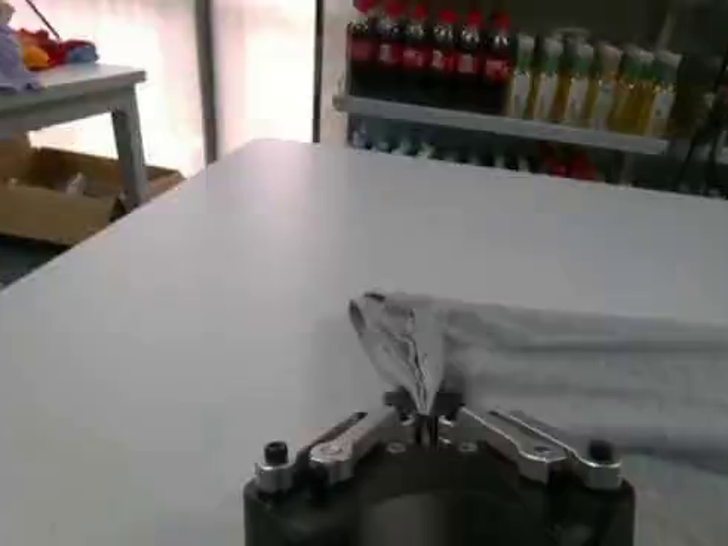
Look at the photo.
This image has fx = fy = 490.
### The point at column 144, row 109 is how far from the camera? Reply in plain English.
The point at column 144, row 109 sits 216.8cm from the camera.

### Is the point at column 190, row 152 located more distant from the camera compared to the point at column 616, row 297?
Yes

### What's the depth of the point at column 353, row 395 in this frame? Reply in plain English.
From the viewpoint of this photo, the point at column 353, row 395 is 23.6cm away.

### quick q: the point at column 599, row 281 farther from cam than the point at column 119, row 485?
Yes

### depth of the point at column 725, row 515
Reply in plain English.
The point at column 725, row 515 lies at roughly 18.4cm from the camera.

